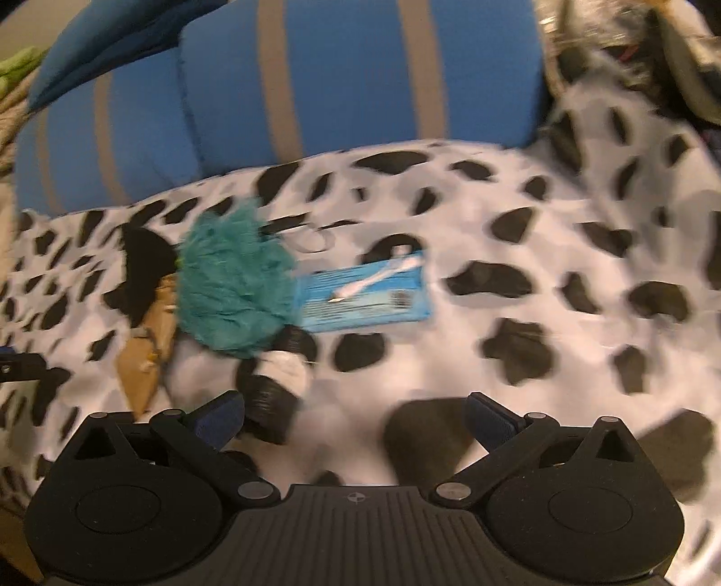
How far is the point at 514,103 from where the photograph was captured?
37.3 cm

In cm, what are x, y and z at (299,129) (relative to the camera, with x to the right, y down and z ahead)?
(-8.3, -27.9, 45.3)

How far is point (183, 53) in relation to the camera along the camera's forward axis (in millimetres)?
398

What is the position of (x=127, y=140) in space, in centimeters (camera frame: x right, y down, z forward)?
(-43.3, -33.1, 47.4)

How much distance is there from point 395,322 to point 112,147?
64.2 centimetres

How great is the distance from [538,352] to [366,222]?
0.763 feet

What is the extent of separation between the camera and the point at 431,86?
0.383 metres

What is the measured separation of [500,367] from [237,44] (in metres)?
0.563

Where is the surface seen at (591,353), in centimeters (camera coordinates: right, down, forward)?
(18.1, 3.0, 21.1)

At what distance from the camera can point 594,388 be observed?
192 millimetres

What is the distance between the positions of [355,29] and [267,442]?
510 mm

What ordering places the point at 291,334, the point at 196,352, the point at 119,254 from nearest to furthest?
the point at 291,334
the point at 196,352
the point at 119,254

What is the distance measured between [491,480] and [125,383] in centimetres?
34.5

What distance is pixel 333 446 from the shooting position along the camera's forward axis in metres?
0.218

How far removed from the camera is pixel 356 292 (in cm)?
28.6

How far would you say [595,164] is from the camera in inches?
12.18

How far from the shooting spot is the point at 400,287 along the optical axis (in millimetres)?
280

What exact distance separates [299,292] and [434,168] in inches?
9.46

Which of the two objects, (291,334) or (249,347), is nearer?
(291,334)

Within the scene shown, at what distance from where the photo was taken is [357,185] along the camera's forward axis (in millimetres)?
422

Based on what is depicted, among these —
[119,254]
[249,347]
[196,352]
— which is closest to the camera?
[249,347]

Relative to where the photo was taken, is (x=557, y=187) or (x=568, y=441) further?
(x=557, y=187)

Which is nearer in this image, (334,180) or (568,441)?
(568,441)
